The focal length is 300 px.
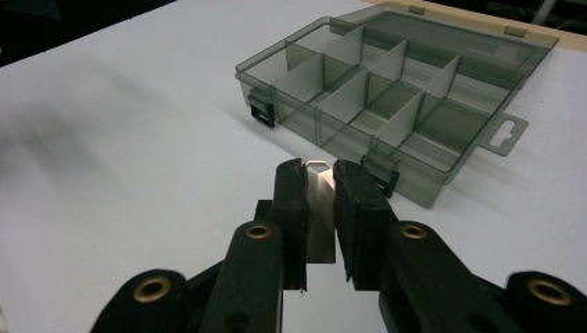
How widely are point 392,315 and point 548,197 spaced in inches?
7.95

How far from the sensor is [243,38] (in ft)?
1.284

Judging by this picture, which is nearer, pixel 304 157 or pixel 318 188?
pixel 318 188

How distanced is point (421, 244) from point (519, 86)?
0.228 m

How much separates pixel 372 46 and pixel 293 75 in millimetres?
105

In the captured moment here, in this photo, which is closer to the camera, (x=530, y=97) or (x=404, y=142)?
(x=404, y=142)

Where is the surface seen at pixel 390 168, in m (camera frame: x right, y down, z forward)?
(0.062, 0.001, 0.194)

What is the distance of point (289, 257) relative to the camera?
7.6 cm

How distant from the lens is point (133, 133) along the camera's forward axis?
28.2 centimetres

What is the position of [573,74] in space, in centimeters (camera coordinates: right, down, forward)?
(26.7, -8.8, 28.6)

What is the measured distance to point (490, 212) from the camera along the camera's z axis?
199 millimetres

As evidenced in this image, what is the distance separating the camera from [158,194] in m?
0.231

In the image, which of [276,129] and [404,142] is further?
[276,129]

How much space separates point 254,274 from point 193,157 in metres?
0.214

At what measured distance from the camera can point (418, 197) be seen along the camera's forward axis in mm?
202

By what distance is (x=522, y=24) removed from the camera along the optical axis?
399 millimetres

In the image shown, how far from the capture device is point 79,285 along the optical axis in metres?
0.189

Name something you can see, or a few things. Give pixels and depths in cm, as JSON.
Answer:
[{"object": "thin flat plate", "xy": [319, 208], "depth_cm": 9.2}]
